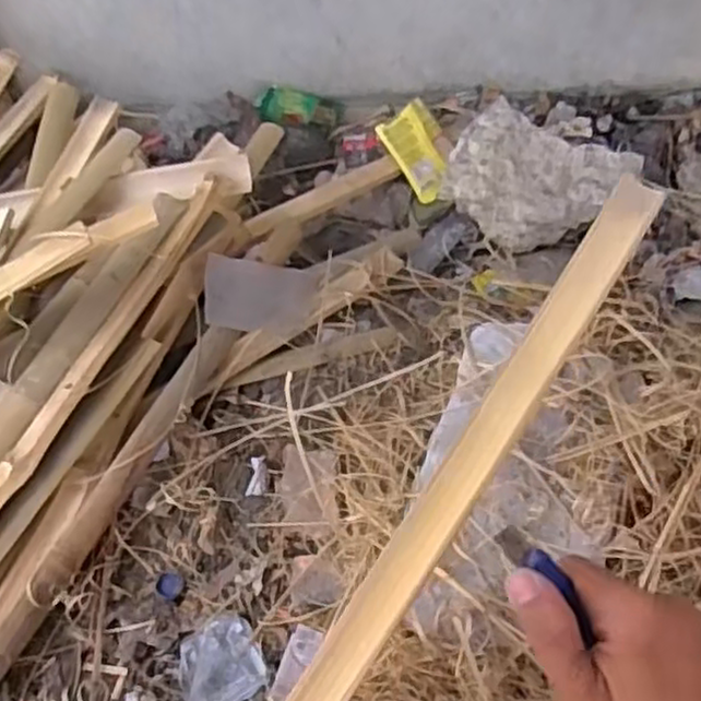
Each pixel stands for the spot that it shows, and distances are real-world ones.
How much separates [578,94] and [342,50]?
334 mm

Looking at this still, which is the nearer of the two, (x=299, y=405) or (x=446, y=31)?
(x=299, y=405)

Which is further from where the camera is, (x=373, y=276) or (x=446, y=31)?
(x=446, y=31)

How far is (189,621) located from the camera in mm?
772

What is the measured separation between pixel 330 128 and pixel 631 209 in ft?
2.74

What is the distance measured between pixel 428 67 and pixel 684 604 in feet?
3.19

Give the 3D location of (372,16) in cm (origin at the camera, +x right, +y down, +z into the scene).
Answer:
(2.8, -41.4, 112.6)

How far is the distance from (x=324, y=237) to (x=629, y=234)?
710 millimetres

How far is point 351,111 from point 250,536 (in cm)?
67.0

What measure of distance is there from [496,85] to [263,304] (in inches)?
18.98

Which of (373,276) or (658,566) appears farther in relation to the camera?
(373,276)

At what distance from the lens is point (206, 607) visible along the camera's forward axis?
78.0 centimetres

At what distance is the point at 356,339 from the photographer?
3.265 feet

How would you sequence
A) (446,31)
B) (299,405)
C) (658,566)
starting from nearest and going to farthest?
(658,566) → (299,405) → (446,31)

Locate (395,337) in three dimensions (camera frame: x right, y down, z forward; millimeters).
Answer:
(54, -6, 961)

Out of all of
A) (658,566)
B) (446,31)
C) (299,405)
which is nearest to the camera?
(658,566)

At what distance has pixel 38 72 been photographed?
1.17m

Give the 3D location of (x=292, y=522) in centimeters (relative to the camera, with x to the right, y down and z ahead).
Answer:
(-6.5, 19.4, 83.7)

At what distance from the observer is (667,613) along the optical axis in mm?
333

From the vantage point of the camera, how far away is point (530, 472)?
76.8 centimetres

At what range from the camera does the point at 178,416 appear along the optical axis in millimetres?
861

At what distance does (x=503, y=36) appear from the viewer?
1.14 metres

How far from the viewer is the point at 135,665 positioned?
743 millimetres
